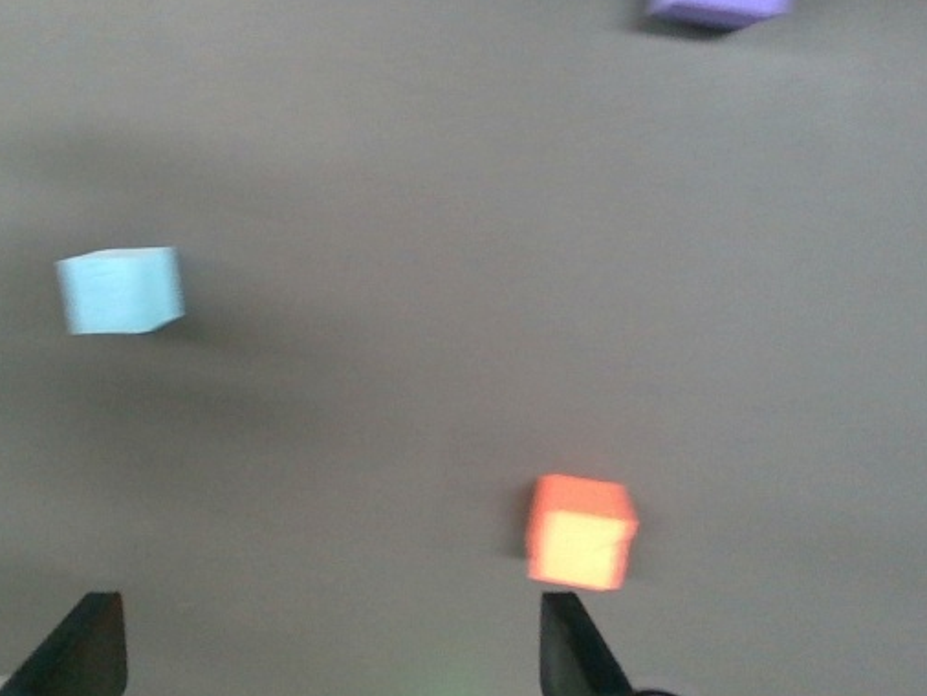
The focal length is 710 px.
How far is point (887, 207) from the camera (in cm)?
49.6
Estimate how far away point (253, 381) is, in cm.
61.3
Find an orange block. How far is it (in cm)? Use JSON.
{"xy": [583, 524], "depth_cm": 54.5}
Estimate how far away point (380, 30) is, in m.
0.51
